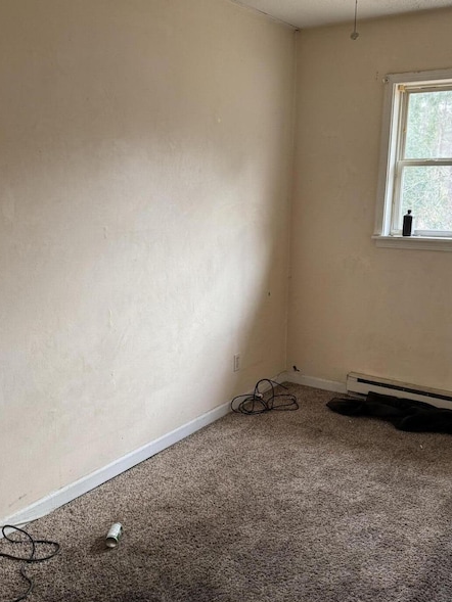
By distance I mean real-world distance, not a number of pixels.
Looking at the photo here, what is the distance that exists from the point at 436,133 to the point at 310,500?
2399mm

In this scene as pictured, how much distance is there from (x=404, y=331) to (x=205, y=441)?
1.55 metres

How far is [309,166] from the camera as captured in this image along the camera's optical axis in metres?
4.01

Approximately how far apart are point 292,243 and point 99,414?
6.70 ft

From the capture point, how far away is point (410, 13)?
3468 mm

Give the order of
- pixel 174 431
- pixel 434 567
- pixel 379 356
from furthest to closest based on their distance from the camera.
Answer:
1. pixel 379 356
2. pixel 174 431
3. pixel 434 567

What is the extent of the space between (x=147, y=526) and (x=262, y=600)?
0.66m

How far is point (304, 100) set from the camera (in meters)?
3.96

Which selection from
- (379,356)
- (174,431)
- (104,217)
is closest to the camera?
(104,217)

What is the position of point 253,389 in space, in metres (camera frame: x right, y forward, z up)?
(0.19, 3.97, -0.63)

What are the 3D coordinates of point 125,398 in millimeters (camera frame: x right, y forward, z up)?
(-528, 2918, -510)

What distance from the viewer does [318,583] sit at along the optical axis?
2.09 metres

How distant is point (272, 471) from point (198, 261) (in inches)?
49.7

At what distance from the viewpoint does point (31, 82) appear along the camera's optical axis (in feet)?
7.47

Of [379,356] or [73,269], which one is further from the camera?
[379,356]

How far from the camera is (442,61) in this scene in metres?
3.42

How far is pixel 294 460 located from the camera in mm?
3073

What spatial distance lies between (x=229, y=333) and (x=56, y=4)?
209 cm

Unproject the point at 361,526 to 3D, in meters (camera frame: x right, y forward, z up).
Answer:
(0.60, 2.46, -1.00)

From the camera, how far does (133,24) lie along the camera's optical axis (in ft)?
8.83

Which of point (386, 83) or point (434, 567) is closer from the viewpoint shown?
point (434, 567)

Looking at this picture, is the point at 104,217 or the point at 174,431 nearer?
the point at 104,217

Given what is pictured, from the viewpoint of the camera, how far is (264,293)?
396 cm
